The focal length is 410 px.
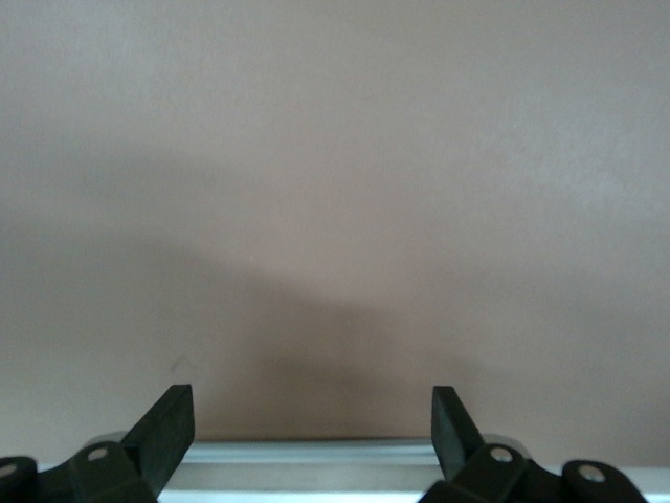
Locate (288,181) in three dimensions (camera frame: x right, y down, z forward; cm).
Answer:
(-3.9, -5.8, 31.8)

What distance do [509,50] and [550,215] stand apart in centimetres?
12.7

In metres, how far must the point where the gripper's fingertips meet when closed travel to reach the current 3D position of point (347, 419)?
0.220

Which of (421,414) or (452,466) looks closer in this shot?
(452,466)

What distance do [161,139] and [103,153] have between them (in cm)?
5.0

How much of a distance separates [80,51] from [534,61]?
1.105 ft

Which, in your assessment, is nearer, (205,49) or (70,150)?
(205,49)

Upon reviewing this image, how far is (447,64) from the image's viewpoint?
29.5 centimetres

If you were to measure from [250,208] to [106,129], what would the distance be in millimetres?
127

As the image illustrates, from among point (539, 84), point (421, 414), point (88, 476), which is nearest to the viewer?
point (88, 476)

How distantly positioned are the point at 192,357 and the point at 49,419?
0.512 ft

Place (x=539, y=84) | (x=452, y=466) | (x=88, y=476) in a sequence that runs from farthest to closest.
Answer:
(x=539, y=84), (x=452, y=466), (x=88, y=476)

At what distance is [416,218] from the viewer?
32.2cm

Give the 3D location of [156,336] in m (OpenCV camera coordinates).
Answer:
(-0.159, 0.071, 0.353)

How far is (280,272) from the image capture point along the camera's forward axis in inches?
13.22

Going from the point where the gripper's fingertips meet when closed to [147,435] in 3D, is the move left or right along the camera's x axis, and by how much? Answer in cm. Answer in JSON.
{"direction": "left", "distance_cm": 4.5}

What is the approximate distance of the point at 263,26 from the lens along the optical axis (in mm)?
294

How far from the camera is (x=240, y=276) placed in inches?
13.29

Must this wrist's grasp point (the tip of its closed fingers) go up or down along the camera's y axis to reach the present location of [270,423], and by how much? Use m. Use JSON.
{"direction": "down", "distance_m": 0.091}

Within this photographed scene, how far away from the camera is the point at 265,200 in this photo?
1.058 feet

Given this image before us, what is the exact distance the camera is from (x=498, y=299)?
0.335 meters

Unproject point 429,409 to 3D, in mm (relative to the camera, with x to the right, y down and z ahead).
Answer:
(82, 137, 361)

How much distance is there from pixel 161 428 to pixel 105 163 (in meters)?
0.268

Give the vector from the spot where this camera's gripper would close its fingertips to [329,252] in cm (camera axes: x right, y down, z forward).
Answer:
(0.3, -6.5, 16.6)

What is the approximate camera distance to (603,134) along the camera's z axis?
302 millimetres

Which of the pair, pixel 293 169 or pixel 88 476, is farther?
pixel 293 169

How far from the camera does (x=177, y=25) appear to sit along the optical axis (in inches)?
11.64
